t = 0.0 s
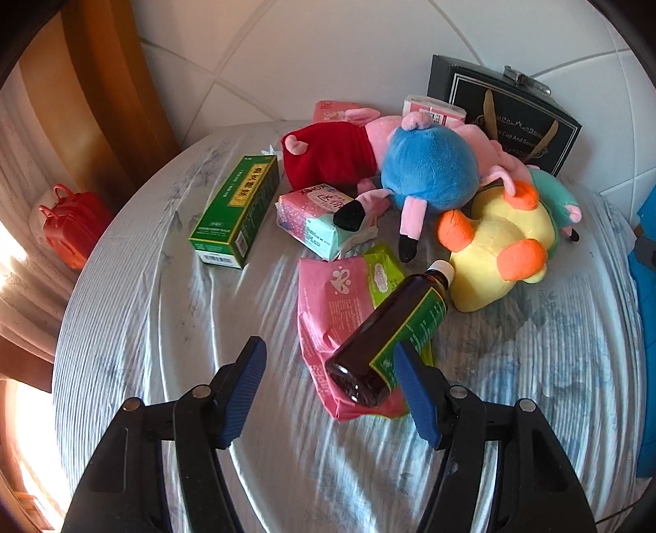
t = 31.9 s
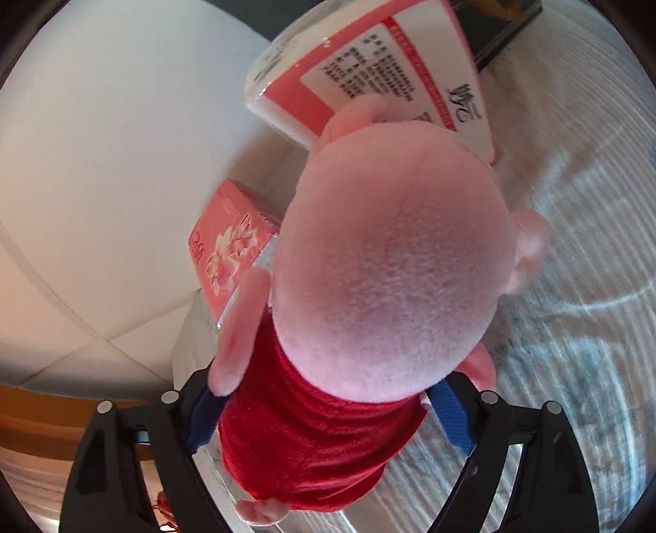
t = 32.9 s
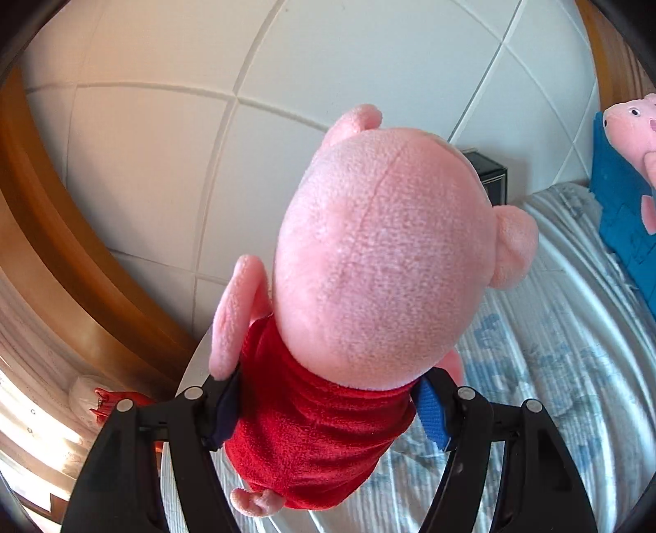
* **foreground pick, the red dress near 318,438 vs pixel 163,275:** The red dress near 318,438
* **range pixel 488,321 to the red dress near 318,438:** 0.430 meters
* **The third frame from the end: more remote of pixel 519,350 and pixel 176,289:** Pixel 176,289
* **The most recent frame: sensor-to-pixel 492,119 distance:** 0.446 meters
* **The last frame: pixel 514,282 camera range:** 0.072 meters
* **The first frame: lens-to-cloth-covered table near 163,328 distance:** 0.242 meters
